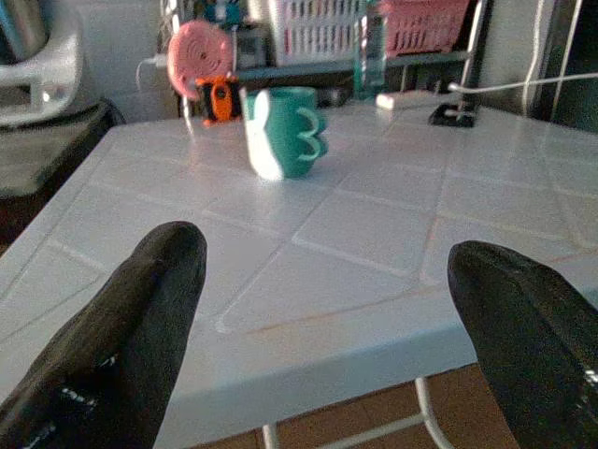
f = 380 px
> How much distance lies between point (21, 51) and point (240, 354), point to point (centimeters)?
88.9
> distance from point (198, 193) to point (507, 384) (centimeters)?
37.6
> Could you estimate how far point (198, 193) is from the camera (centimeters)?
41.3
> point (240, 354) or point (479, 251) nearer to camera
point (479, 251)
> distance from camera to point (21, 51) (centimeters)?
77.1
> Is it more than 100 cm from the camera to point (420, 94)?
No
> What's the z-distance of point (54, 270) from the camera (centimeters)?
29.0
